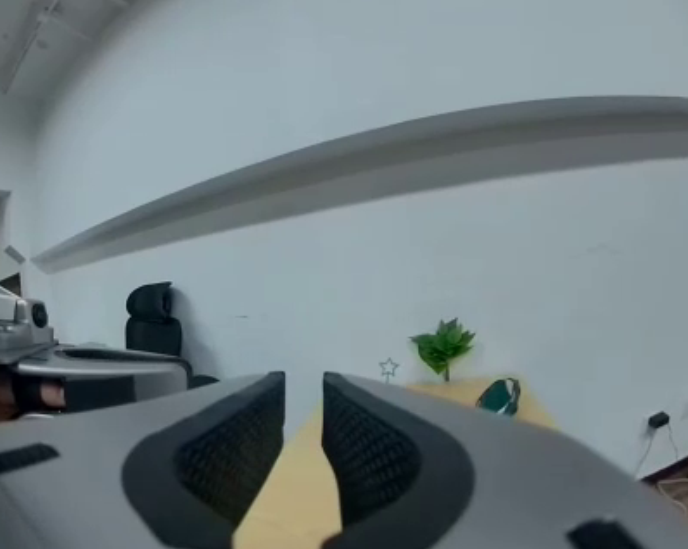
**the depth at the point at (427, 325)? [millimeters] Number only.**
815

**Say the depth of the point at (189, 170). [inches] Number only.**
31.0

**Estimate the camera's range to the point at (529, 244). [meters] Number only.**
0.728

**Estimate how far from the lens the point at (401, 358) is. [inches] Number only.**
33.1

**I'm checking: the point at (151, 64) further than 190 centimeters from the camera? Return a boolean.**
false

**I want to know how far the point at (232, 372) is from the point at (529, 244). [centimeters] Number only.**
116.4

